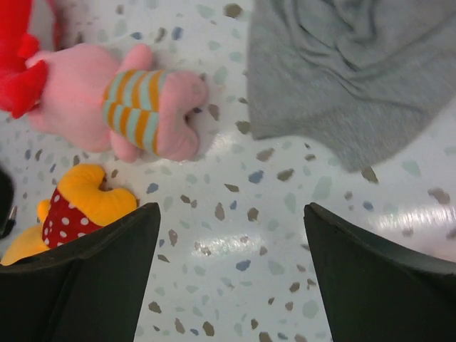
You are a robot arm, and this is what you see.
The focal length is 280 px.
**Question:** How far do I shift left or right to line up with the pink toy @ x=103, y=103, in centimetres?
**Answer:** Approximately 12.9 cm left.

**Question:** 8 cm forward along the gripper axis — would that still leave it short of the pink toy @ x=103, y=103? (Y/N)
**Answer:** Y

